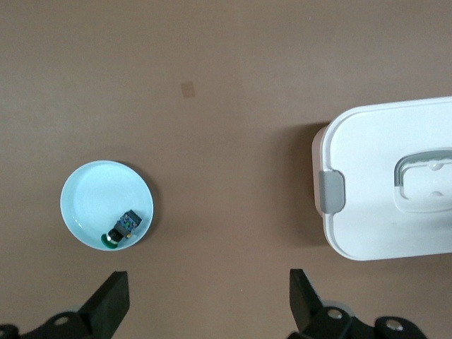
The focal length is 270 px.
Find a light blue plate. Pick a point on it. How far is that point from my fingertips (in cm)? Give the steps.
Where the fingertips would meet: pixel (211, 276), depth ≈ 16.4 cm
Light blue plate: pixel (104, 188), depth ≈ 55.5 cm
Ahead = object depth − fingertip depth = 55.5 − 16.4 = 39.1 cm
Right of the fingertips ≈ -24.2 cm
Down from the fingertips ≈ -2.9 cm
Distance = √(ahead² + right² + down²) = √(39.1² + (-24.2)² + (-2.9)²) = 46.1 cm
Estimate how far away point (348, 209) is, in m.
0.41
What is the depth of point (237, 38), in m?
0.52
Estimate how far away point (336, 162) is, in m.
0.40
